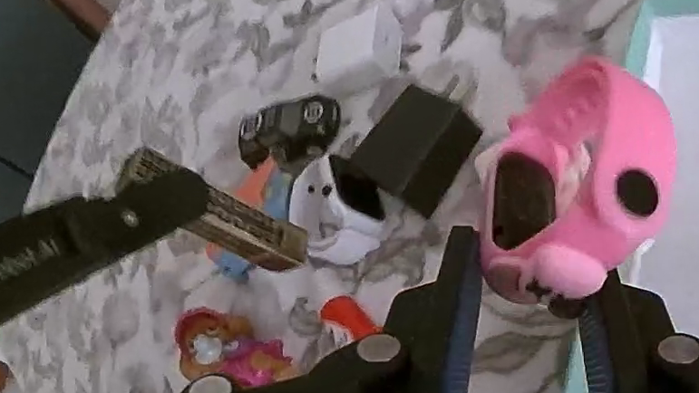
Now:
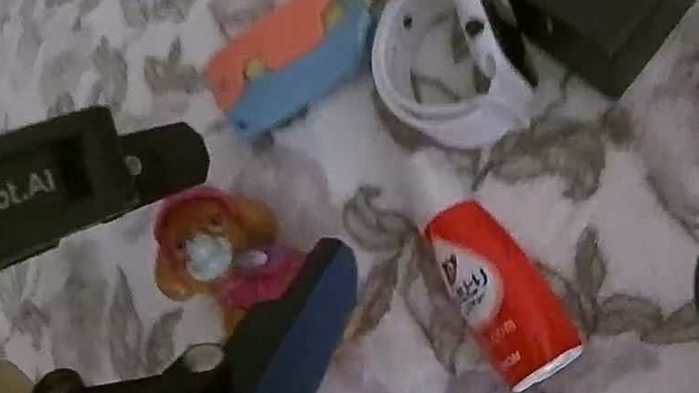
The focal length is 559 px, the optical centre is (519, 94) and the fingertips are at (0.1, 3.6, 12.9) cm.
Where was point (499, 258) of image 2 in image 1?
[356, 328]
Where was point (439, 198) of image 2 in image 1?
[328, 297]
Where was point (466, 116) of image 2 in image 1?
[335, 245]
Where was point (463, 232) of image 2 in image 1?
[335, 314]
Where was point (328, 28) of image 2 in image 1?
[266, 200]
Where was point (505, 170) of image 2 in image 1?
[371, 275]
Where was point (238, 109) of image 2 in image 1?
[224, 259]
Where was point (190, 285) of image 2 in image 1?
[200, 369]
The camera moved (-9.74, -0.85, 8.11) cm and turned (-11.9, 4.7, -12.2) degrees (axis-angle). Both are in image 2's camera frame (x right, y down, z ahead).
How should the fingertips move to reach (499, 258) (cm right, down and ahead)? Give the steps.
Match in image 1: (356, 328)
Lens distortion: too large to triangulate
Estimated depth ≈ 14.1 cm
Right of the camera ≈ -0.5 cm
Down from the camera ≈ 4.3 cm
Offset = (right, down, depth) - fingertips = (-0.5, 4.3, 14.1) - (0.1, 3.6, 12.9) = (-0.6, 0.7, 1.2) cm
Between the fingers? maybe
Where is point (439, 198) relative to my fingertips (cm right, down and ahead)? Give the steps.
Match in image 1: (328, 297)
Lens distortion: too large to triangulate
Estimated depth ≈ 15.6 cm
Right of the camera = (x - centre x) × depth / focal length = (439 - 519) × 15.6 / 559 = -2.2 cm
Down from the camera = (y - centre y) × depth / focal length = (198 - 94) × 15.6 / 559 = 2.9 cm
Offset = (right, down, depth) - fingertips = (-2.2, 2.9, 15.6) - (0.1, 3.6, 12.9) = (-2.3, -0.7, 2.7) cm
Between the fingers? no
